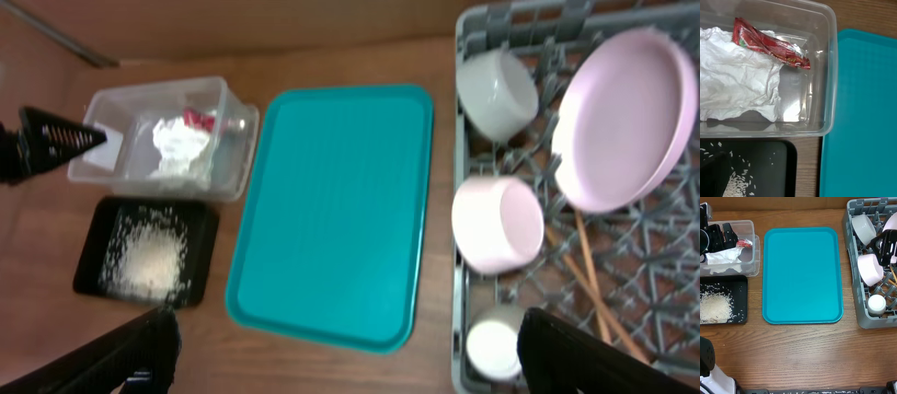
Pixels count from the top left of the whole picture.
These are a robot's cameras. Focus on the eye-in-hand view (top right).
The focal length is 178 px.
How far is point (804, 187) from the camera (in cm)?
32.8
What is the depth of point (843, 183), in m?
0.348
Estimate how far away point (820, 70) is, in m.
0.346
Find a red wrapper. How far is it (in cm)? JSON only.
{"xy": [769, 44], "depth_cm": 29.3}
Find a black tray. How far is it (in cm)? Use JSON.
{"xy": [777, 163], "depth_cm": 31.4}
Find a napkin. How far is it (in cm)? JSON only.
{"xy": [734, 82], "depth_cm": 27.5}
